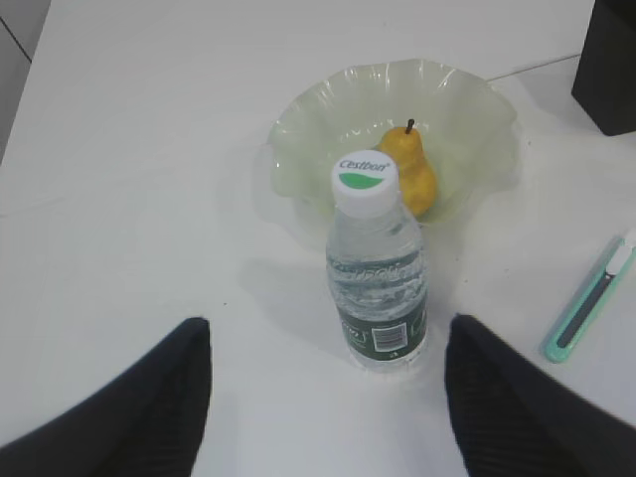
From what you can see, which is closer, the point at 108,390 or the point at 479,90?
the point at 108,390

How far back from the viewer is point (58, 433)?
2.81 inches

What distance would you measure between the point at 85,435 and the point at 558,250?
389mm

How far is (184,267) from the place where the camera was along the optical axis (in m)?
0.444

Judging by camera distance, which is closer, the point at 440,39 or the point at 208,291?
the point at 208,291

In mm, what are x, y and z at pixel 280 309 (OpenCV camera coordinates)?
(-31, 71, 398)

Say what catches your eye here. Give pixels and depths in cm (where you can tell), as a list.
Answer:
- plate [477, 110]: 45.2 cm
- water bottle [378, 268]

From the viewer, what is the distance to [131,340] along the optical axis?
0.405m

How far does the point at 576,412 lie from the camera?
0.253 ft

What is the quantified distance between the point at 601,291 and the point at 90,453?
1.219 ft

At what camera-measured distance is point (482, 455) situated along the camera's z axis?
0.098m

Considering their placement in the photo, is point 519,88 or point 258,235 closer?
point 258,235

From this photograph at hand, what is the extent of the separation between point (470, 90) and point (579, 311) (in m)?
0.220

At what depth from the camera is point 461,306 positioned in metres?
0.373

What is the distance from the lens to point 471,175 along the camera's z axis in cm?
43.4

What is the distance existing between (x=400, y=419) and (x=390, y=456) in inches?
0.95

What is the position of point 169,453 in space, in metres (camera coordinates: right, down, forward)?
(-0.028, 0.043, 0.092)

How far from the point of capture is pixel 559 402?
0.080 m
